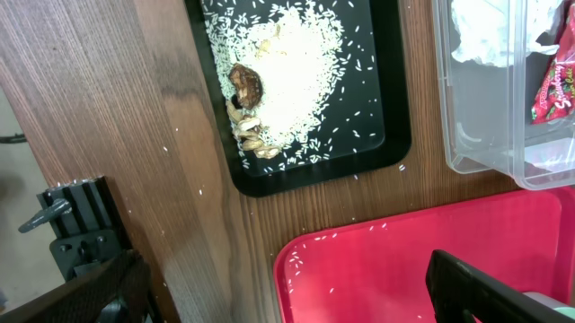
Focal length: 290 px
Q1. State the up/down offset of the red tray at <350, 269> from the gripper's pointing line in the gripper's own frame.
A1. 0.221 m down

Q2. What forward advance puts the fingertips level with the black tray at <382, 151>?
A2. 0.239 m

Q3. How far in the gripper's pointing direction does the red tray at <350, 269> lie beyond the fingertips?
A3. 0.209 m

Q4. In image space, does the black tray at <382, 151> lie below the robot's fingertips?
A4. no

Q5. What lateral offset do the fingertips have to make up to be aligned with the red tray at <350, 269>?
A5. 0.082 m right

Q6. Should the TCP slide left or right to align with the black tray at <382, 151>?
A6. right

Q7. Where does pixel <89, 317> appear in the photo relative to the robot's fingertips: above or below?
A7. below

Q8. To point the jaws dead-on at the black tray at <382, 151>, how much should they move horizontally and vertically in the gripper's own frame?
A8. 0.109 m right; 0.065 m down

